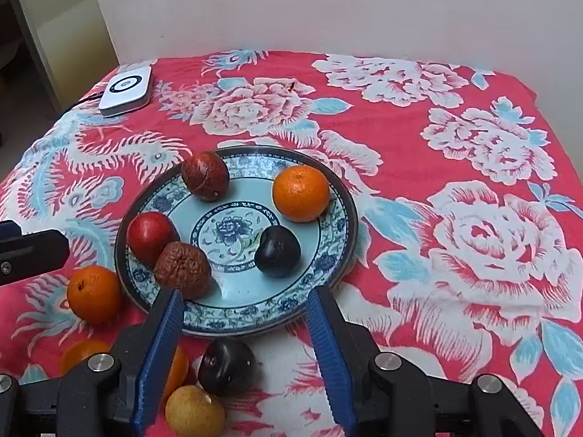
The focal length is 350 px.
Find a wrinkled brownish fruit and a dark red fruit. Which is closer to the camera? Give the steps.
Wrinkled brownish fruit: pixel (206, 177), depth ≈ 22.6 cm
Dark red fruit: pixel (149, 231), depth ≈ 19.3 cm
Comparison: 19.3 < 22.6
Closer: dark red fruit
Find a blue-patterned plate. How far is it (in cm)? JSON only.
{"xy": [244, 301], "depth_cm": 18.4}
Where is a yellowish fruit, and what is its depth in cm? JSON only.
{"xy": [193, 412], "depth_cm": 12.6}
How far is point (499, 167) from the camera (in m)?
0.228
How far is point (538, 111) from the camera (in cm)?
27.5
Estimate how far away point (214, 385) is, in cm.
13.8
